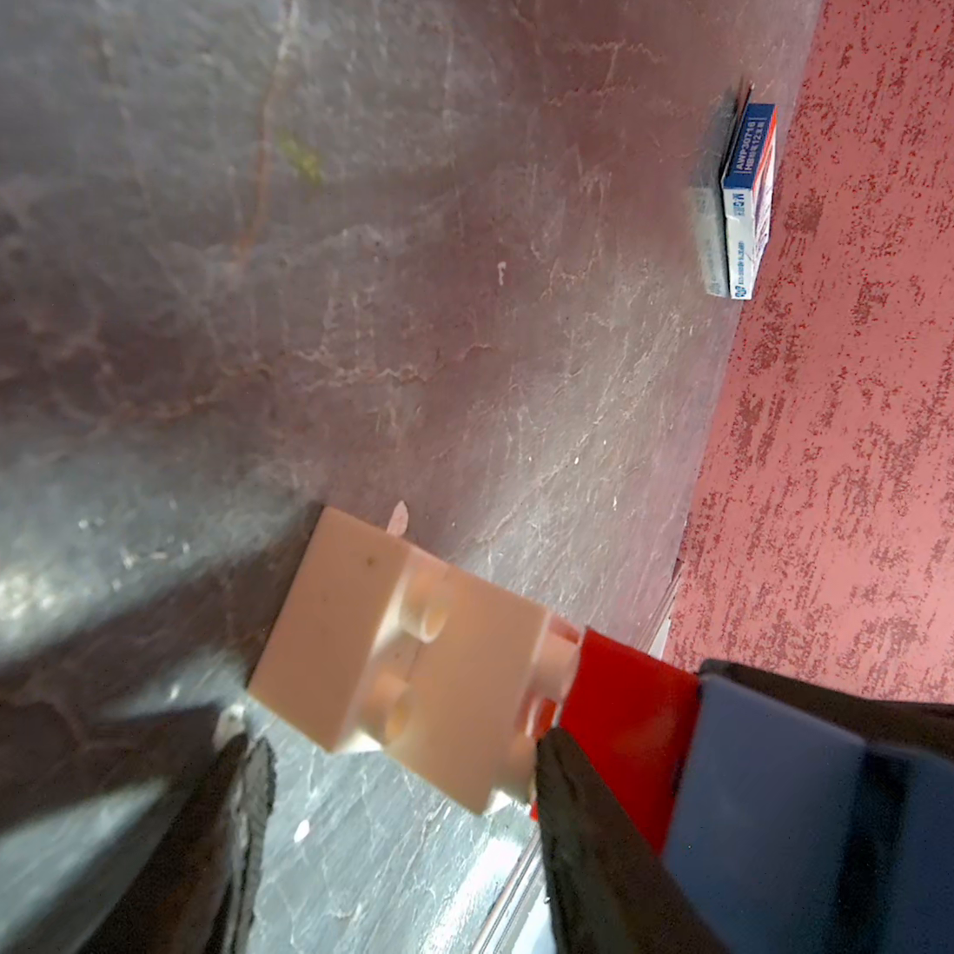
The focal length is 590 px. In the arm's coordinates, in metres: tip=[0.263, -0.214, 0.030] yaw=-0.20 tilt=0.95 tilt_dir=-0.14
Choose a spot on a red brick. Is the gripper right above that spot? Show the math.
Red brick: pixel (627, 725)
Where the gripper would land: (399, 762)
Gap right in the picture ≈ 0.021 m
Gap up in the picture ≈ 0.007 m
Picture right, in the arm's axes = (cos(yaw), sin(yaw)) = (cos(-0.20), sin(-0.20)) = (0.980, -0.199)
Picture up, in the arm's axes = (-sin(yaw), cos(yaw)) = (0.199, 0.980)
Move = gap right × picture right + gap up × picture up = 0.021 × (0.980, -0.199) + 0.007 × (0.199, 0.980) = (0.022, 0.003) m
Target = tip + move = (0.263, -0.214) + (0.022, 0.003) = (0.285, -0.211) m
Length of the move = √(0.022² + 0.003²) = 0.022 m
Lined up (within 0.02 m)? 0.022 ≥ 0.02, so no
